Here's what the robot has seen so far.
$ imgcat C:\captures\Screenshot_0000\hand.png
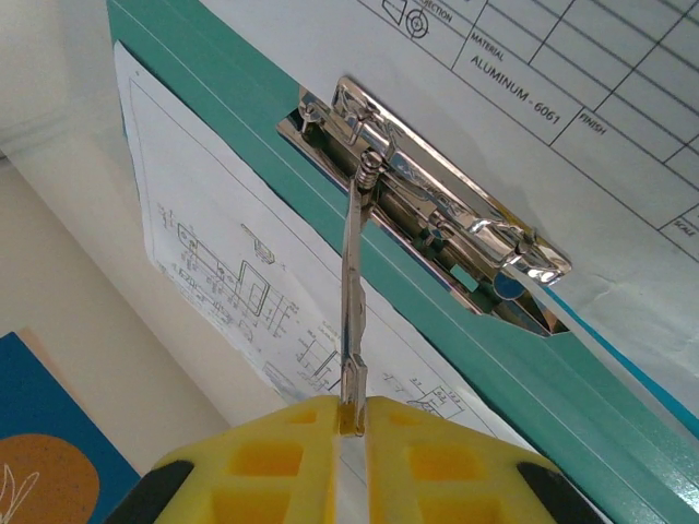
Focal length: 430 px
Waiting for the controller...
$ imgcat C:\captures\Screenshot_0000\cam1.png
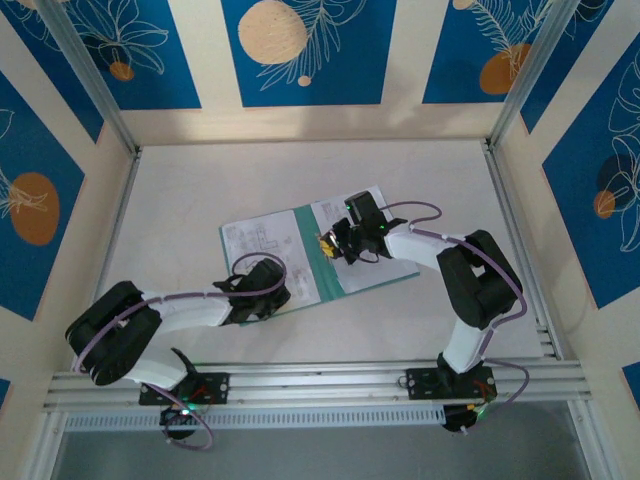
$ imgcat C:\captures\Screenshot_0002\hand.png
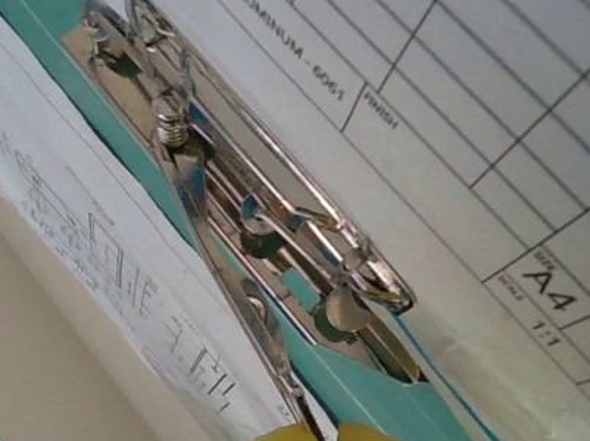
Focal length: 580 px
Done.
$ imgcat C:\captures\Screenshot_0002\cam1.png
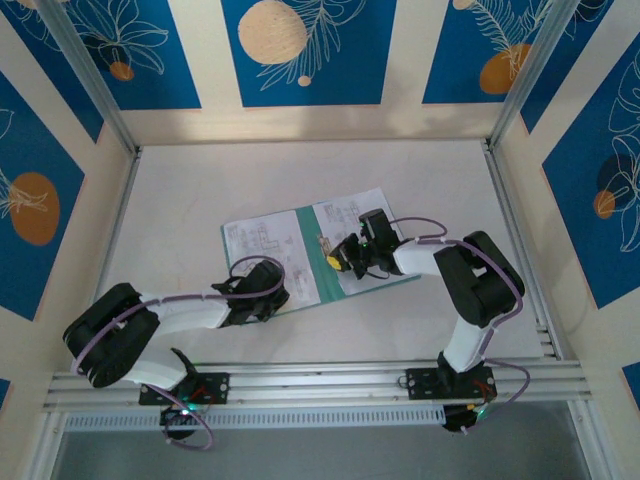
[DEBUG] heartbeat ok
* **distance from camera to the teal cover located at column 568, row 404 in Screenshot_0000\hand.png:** 5 in.
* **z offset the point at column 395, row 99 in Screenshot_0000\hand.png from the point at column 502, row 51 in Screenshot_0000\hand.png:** 1 in.
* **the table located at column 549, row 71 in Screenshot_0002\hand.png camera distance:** 2 in.
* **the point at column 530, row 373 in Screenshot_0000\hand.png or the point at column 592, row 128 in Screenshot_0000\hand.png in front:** The point at column 592, row 128 in Screenshot_0000\hand.png.
